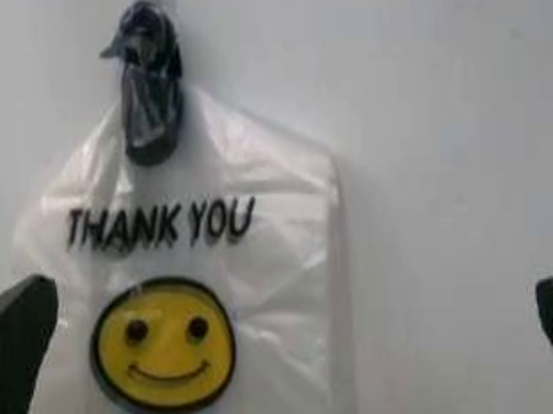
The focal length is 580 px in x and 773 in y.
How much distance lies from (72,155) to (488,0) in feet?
1.205

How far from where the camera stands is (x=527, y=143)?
44.2cm

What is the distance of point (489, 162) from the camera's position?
0.449 meters

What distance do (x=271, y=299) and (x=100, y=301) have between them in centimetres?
15.6

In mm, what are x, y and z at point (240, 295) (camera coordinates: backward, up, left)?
(-466, -54, 29)

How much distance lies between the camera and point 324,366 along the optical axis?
43.5cm

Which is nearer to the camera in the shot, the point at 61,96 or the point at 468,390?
the point at 468,390

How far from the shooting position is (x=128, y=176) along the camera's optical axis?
499mm

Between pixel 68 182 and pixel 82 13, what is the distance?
11.9 cm

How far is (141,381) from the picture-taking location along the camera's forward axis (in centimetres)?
49.0

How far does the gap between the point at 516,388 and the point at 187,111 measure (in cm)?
31.0

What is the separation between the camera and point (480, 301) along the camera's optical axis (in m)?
0.449

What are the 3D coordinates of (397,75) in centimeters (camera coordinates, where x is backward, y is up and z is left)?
(-46.5, 7.5, -9.3)

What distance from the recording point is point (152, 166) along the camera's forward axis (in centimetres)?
49.9

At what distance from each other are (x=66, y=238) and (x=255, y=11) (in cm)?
22.1

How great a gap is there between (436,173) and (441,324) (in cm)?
8.8

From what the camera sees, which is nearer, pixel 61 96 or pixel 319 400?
pixel 319 400

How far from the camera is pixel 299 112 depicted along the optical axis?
48.4 centimetres

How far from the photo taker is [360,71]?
47.2cm

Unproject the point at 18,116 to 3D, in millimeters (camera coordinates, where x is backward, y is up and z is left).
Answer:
(-553, 66, 251)
